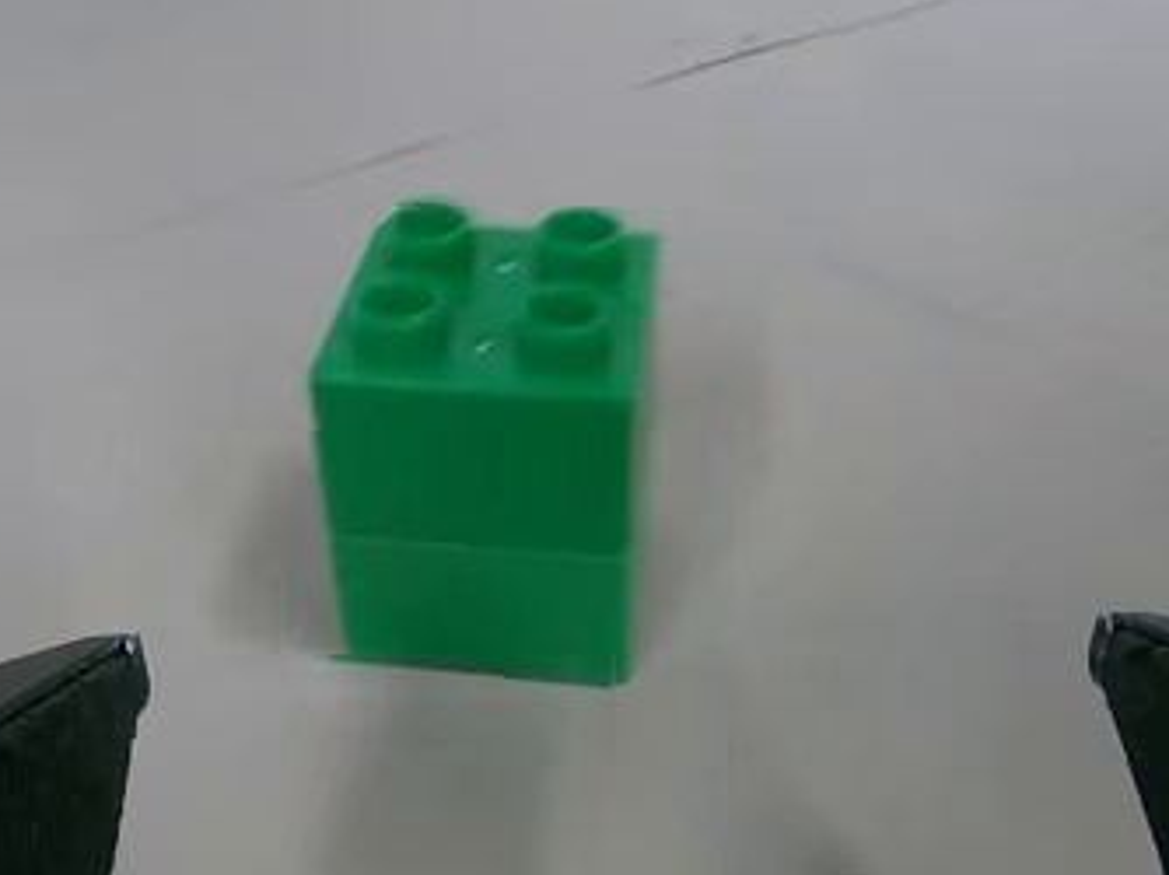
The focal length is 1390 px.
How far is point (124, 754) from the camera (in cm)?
9.7
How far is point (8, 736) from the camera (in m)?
0.076
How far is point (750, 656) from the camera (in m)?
0.154
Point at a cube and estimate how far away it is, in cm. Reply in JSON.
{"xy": [488, 442], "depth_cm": 13.2}
